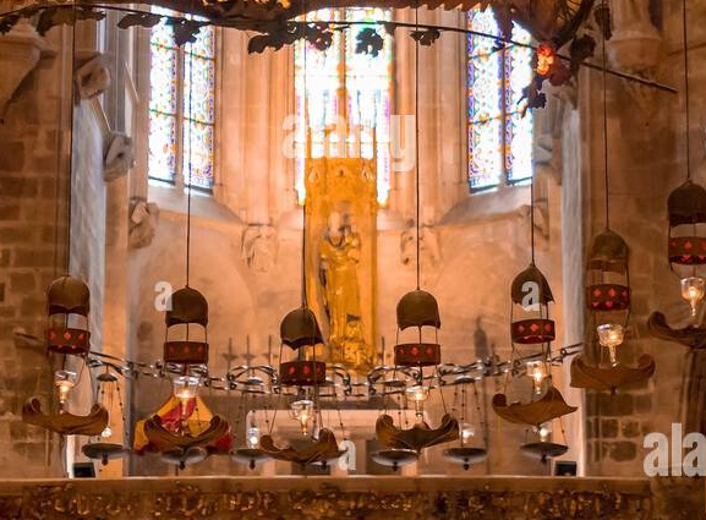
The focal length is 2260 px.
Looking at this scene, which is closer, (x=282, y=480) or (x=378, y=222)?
(x=282, y=480)

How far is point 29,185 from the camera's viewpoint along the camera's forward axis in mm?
19781

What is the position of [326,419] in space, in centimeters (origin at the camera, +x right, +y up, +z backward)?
(-26, -155, -2207)

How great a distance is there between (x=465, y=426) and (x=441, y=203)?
13.6ft

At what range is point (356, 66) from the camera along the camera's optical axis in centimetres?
2712

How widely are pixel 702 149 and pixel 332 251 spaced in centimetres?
565

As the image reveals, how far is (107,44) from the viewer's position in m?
22.4

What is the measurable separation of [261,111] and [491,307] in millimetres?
3753

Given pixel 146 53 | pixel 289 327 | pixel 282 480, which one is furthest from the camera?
pixel 146 53

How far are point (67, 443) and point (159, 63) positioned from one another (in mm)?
7311

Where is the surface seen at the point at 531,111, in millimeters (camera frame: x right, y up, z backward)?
(2034, 1686, -25669)

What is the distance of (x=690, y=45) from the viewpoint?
64.1ft

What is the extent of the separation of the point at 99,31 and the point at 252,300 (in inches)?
213

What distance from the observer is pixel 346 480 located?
56.2ft

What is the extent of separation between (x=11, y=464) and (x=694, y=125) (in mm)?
6505

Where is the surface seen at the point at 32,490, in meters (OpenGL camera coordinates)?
(-2.48, -1.78, -17.54)

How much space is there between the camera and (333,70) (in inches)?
1063

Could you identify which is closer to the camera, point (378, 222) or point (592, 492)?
point (592, 492)

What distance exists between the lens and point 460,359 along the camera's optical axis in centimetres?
2534

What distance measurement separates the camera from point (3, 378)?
19.2 m

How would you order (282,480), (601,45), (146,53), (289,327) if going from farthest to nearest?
(146,53), (601,45), (282,480), (289,327)

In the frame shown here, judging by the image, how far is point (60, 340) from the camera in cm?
1320
